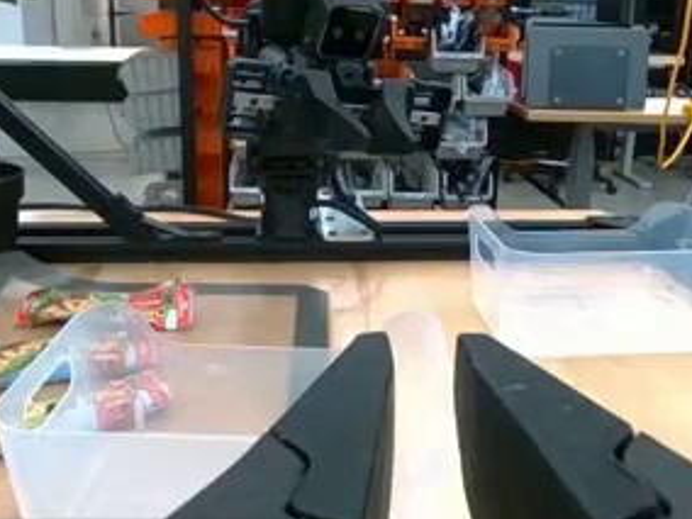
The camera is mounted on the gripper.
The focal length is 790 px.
Estimate depth: the point at (503, 466). [m] Just the number. Answer: 0.083
What distance is there between the point at (264, 132) and the point at (503, 466) in m? Just the number. Answer: 0.507
Along the viewing direction, how far away is the point at (534, 52) in m? Just the number. Answer: 2.222
Give the depth of the point at (266, 110) relative to the camera. [m] Just the number. Answer: 0.563
How far is it from the point at (539, 191) over to the point at (247, 132) in m? Just the number. Answer: 3.173
Does the camera see the point at (47, 266) from a shorter distance than the point at (539, 191)? Reply YES or NO. Answer: YES
Estimate, in the real 3D scene, the distance from the point at (534, 52) to the point at (266, 110). [m] Just the number. Answer: 1.827
I'd like the distance from the camera to the point at (264, 132). [m] Just the number. Answer: 0.571
